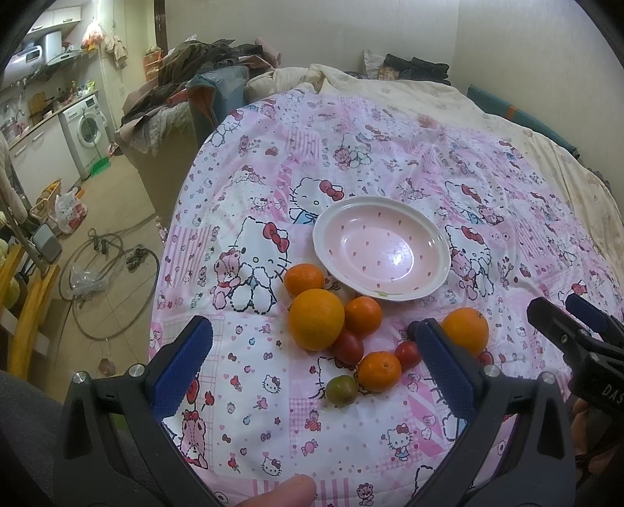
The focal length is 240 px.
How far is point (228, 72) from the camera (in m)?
0.451
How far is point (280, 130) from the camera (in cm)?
51.8
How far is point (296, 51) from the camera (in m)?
1.105
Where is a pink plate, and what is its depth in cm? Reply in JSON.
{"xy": [378, 245], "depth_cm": 34.9}
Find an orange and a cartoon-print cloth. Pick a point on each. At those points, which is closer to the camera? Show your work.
Orange: pixel (317, 312), depth ≈ 21.5 cm
Cartoon-print cloth: pixel (254, 421), depth ≈ 16.9 cm
Comparison: 16.9 < 21.5
Answer: cartoon-print cloth
